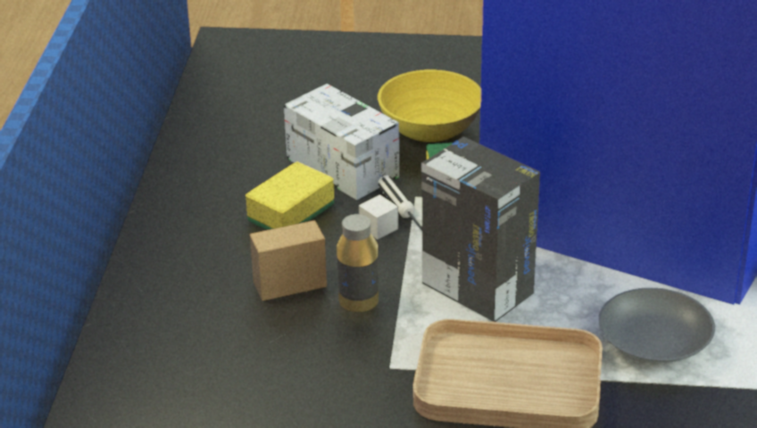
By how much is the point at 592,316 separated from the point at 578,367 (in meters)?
0.092

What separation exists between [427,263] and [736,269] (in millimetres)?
332

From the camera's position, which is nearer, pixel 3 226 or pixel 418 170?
pixel 3 226

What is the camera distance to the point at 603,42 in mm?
1660

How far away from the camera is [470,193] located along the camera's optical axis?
1.669 metres

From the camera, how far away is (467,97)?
2.068 meters

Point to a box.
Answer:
[288,260]

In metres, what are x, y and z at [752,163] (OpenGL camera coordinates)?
(0.381, 0.051, -1.649)

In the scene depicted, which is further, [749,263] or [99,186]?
[99,186]

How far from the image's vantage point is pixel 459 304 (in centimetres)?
176.4

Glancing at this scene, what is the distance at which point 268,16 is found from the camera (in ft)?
12.501

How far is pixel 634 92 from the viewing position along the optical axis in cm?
167.4

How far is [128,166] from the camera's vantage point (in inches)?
78.32

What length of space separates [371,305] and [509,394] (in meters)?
0.203

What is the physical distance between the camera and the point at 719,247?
5.656 ft

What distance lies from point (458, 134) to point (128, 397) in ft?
1.940

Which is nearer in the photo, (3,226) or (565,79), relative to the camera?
(3,226)

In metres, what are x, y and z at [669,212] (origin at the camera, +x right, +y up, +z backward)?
(0.310, 0.001, -1.732)

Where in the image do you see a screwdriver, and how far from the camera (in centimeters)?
(397, 198), 190.0 centimeters
